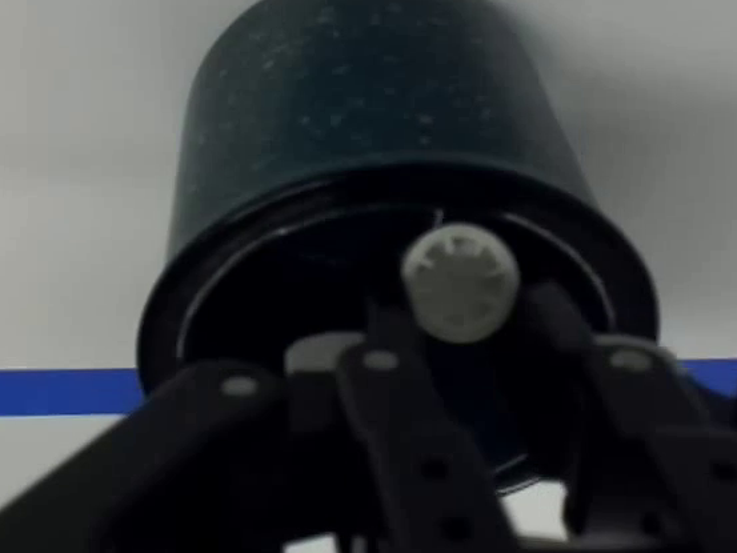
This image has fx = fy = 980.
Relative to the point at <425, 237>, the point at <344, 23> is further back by 4.8 cm.
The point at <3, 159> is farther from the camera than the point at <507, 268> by 9.9 cm.
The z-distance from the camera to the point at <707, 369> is 34.9 cm.
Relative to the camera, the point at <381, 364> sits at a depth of 12.9 cm.
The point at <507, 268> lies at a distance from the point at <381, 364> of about 4.2 cm.
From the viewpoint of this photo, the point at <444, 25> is 21.4 cm away.
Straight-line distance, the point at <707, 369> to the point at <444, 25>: 18.7 cm.
